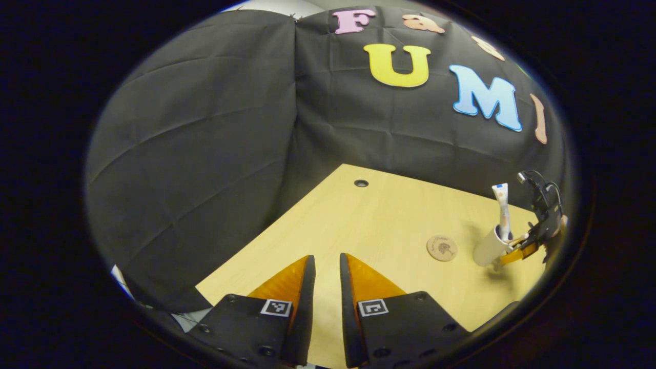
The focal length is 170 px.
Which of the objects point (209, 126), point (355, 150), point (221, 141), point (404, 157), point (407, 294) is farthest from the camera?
point (355, 150)

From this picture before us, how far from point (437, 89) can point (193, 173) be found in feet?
4.00

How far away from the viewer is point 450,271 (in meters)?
0.25

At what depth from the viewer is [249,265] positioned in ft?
0.93

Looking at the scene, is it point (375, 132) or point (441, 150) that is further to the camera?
point (375, 132)

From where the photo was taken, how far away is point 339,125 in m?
0.87

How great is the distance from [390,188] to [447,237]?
0.30 m

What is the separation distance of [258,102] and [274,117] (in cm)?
16.0

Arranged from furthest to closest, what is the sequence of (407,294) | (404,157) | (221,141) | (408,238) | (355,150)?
(355,150) > (404,157) > (221,141) > (408,238) > (407,294)

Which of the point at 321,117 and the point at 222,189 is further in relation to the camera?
the point at 321,117

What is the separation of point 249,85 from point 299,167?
70.6 centimetres

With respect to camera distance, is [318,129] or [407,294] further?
[318,129]

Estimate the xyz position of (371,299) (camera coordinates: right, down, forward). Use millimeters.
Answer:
(25, 75, 70)

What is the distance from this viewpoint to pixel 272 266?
291mm

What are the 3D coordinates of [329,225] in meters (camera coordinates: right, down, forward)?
(0.005, 0.117, 0.415)

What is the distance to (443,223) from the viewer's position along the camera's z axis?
1.328 ft

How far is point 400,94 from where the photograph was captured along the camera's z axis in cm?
63.6

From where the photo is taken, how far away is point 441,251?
1.022 ft

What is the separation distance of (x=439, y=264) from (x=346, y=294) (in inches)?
14.06

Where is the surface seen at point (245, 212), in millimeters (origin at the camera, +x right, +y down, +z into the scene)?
(-466, 169, 827)

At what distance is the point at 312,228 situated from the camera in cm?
40.4

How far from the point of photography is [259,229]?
937 mm

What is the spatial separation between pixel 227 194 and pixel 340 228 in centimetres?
61.9
